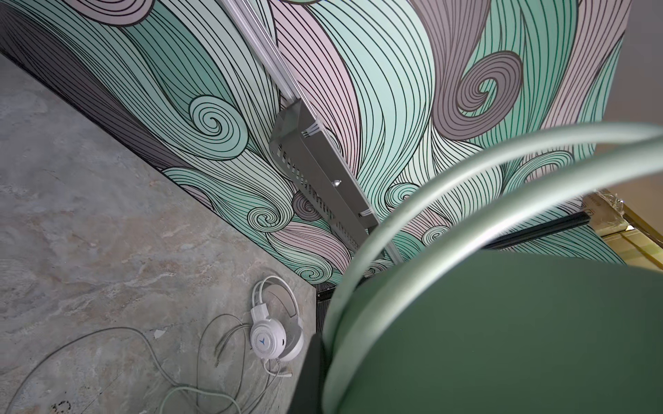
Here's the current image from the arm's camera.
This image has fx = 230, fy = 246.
The spot at pixel (506, 21) has a depth from the camera of 0.400 metres.
The range from the camera to the spot at pixel (240, 21) is 0.371 metres.
The spot at pixel (470, 153) has a depth from the camera of 0.576 metres.
